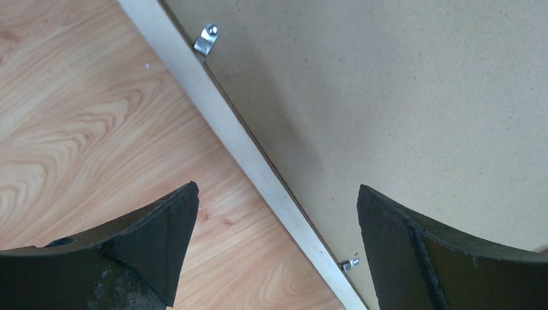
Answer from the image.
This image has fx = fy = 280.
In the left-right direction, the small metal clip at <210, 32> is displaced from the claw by 4.7 cm to the left.
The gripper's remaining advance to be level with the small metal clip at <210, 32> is 11.0 cm.
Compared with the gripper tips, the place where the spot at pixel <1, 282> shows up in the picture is lower.
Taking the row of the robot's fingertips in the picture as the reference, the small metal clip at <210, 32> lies above it.
